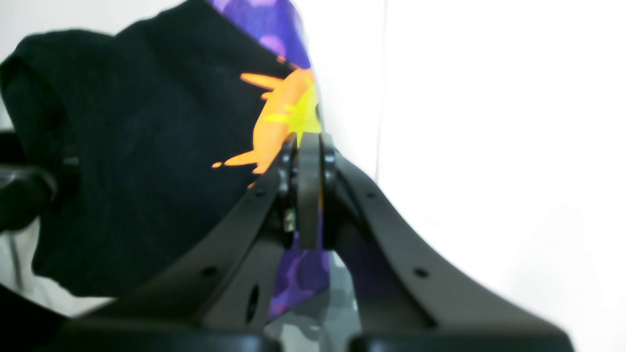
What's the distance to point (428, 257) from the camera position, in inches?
2.4 in
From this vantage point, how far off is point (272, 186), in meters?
0.088 m
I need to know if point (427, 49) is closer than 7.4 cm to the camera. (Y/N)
N
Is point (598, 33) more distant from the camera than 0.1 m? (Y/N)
Y
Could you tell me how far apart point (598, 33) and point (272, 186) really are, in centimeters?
21.6 cm
